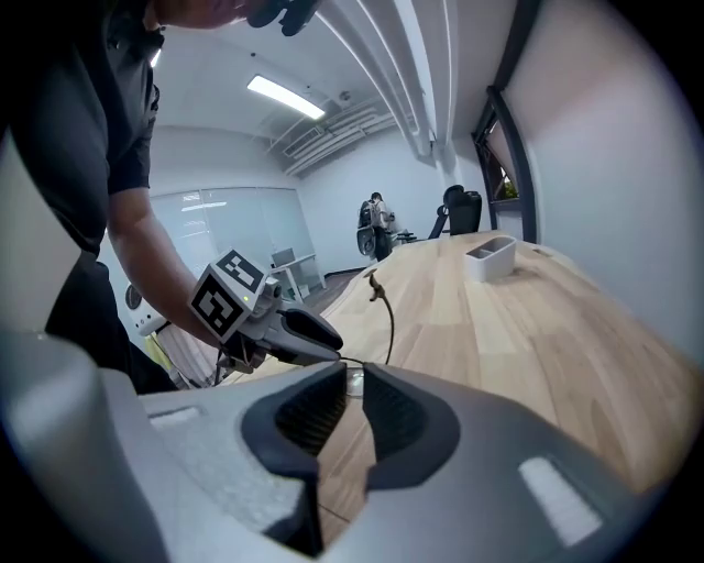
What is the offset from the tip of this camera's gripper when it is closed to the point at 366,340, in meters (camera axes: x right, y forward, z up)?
(0.032, 0.190, -0.058)

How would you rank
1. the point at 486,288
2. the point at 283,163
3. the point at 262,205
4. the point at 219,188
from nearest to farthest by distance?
1. the point at 486,288
2. the point at 219,188
3. the point at 262,205
4. the point at 283,163

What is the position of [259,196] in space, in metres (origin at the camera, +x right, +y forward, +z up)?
(-1.870, 2.833, 1.671)

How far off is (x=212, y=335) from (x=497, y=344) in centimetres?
38.2

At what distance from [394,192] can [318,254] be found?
2.325 metres

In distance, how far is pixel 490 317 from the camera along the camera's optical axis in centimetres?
24.3

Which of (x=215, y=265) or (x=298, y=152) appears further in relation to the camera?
(x=298, y=152)

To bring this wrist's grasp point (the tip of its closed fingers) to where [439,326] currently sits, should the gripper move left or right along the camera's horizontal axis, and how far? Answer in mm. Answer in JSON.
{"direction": "right", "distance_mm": 161}

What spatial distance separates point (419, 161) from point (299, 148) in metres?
2.414

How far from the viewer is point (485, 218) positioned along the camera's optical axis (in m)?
1.690

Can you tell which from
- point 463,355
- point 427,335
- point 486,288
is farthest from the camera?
point 486,288

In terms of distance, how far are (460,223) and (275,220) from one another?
328.5 centimetres

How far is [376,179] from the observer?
304.2 centimetres

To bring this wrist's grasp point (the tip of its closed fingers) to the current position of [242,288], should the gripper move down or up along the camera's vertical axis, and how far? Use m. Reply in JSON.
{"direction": "up", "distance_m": 0.044}

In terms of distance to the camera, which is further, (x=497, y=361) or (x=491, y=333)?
(x=491, y=333)

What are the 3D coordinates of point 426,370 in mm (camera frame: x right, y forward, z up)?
(98, 196, -120)

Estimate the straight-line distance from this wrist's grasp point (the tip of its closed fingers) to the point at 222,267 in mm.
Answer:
152

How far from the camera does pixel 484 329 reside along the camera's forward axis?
0.730 feet

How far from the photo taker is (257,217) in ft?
9.267

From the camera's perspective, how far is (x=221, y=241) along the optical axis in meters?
2.246

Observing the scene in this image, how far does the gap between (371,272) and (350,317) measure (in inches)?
15.11

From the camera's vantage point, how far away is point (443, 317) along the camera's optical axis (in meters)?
0.291

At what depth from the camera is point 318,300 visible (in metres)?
2.909

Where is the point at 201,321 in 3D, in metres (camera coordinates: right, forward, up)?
(-0.172, 0.147, -0.047)

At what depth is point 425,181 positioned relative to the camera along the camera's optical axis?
8.893 feet

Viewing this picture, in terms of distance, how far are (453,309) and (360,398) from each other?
24.5 cm

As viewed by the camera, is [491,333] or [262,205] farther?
[262,205]
